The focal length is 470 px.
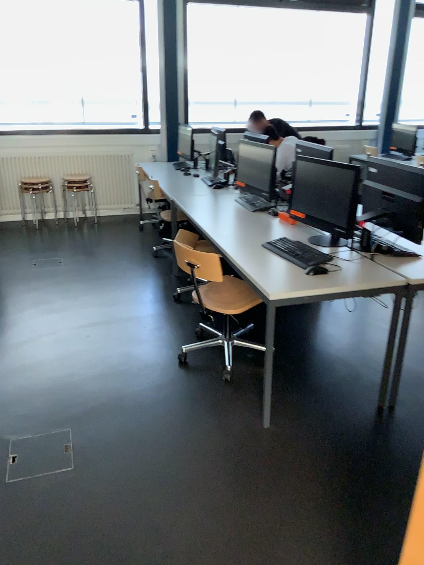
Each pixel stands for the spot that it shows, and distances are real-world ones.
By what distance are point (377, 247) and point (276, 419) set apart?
1073 mm

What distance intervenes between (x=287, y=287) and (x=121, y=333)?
4.92ft

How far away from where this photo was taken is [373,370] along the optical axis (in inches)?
112

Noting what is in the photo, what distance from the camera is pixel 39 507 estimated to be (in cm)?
187

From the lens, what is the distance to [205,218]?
3.30 m

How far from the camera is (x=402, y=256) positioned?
250cm

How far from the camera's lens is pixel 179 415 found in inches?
95.5

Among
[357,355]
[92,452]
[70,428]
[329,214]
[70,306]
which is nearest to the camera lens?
[92,452]

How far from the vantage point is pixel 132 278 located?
4.16 m

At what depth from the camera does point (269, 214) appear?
3488 mm

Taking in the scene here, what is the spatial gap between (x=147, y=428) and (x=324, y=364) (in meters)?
1.18

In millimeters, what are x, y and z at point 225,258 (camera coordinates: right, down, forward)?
(76, -97, 2512)

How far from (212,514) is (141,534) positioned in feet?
0.93

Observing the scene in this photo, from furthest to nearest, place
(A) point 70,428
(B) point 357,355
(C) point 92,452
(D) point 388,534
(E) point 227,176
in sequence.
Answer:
(E) point 227,176
(B) point 357,355
(A) point 70,428
(C) point 92,452
(D) point 388,534

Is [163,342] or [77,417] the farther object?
[163,342]

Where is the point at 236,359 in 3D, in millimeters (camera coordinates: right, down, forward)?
(157, 519, 2920)

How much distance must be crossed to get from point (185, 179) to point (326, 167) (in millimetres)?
2145

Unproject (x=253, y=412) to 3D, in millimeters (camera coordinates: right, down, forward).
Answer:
(223, 710, 2443)

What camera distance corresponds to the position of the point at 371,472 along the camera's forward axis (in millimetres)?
2064

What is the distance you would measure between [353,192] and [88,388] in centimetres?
180

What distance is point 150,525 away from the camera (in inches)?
70.9

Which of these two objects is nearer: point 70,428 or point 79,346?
point 70,428
